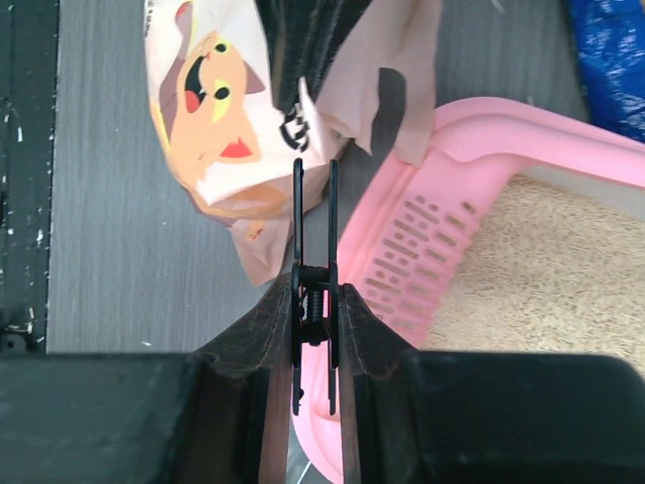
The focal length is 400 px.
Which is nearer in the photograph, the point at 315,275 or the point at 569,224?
the point at 315,275

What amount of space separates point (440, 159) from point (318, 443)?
0.628ft

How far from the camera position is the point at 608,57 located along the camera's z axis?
0.291 m

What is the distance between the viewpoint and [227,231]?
34.7 centimetres

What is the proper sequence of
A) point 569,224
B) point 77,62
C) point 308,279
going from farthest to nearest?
point 77,62, point 569,224, point 308,279

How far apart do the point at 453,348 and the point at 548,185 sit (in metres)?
0.156

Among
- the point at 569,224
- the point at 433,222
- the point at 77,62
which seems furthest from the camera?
the point at 77,62

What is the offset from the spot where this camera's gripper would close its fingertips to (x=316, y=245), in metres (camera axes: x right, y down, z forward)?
(-0.003, -0.015, 0.193)

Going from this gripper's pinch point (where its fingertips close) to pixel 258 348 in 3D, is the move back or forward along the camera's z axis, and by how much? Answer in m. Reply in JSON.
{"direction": "back", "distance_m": 0.066}

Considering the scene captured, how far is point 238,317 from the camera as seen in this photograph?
1.151ft

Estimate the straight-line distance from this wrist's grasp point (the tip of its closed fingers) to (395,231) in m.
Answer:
0.107

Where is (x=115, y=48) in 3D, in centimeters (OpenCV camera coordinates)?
(-18.4, -16.9, 34.4)

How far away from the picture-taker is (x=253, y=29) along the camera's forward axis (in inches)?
8.36

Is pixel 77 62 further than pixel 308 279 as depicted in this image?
Yes

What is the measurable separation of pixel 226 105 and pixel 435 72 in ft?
0.639

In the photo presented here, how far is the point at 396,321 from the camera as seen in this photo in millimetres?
250

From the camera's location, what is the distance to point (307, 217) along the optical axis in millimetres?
342

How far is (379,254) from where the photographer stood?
244mm

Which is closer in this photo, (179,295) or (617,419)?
(617,419)

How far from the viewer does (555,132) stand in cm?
22.8

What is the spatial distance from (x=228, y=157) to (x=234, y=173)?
12 mm

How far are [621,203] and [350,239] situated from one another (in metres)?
0.222

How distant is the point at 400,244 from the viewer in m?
0.244

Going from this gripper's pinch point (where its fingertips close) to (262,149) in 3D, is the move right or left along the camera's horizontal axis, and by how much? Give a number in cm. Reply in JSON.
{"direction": "left", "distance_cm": 2.8}

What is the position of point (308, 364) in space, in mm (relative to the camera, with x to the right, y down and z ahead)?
(-10, 79, 253)

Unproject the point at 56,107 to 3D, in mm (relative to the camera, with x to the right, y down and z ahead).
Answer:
(-240, -121, 351)

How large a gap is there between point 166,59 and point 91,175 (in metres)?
0.161
